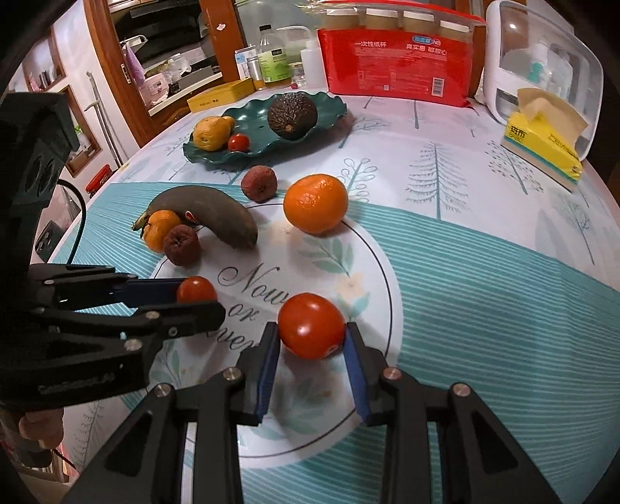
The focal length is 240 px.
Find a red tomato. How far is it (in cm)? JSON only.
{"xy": [310, 326], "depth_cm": 10.4}
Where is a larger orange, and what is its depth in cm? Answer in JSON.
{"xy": [317, 200], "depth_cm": 14.8}
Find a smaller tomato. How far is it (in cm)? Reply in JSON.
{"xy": [237, 142], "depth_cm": 24.6}
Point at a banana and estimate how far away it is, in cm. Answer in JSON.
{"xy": [201, 205], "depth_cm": 17.2}
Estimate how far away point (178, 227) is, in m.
0.16
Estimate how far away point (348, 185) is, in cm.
20.0
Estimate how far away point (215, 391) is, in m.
0.07
